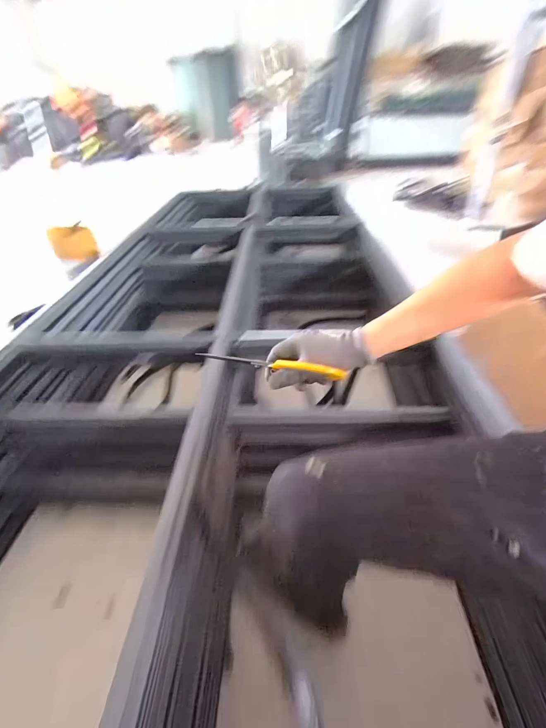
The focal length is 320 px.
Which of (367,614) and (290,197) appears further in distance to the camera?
(290,197)

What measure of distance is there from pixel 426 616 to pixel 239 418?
0.597 metres

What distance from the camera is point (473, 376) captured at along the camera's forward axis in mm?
1371

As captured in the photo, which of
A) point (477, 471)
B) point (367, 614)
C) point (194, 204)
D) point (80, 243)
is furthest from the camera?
point (194, 204)

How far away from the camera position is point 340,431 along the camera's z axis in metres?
0.746

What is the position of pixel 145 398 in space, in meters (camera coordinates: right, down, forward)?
(-0.496, 0.134, 1.255)

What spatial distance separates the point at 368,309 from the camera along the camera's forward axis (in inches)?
65.36

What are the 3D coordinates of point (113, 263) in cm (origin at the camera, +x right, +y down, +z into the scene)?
(-71.0, -44.8, 143.6)

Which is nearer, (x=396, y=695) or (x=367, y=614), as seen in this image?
(x=396, y=695)

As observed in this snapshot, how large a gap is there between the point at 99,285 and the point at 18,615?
119.2 centimetres

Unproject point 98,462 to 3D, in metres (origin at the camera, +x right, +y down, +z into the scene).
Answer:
(-0.462, 0.261, 0.853)

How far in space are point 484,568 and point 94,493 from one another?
34.54 inches

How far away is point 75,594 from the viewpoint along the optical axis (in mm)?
736

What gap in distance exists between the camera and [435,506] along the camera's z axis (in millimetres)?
333

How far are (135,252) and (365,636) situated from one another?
1601mm

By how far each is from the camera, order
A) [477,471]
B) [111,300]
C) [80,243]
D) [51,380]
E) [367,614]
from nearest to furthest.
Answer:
1. [477,471]
2. [367,614]
3. [51,380]
4. [111,300]
5. [80,243]

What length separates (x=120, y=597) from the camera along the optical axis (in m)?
0.734

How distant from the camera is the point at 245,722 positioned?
57.7 cm

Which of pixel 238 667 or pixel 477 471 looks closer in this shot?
pixel 477 471

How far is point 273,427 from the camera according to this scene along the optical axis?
745 millimetres

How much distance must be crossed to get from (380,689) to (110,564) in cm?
63.6

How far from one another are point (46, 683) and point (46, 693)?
0.016 metres

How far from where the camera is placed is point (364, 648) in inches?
26.85
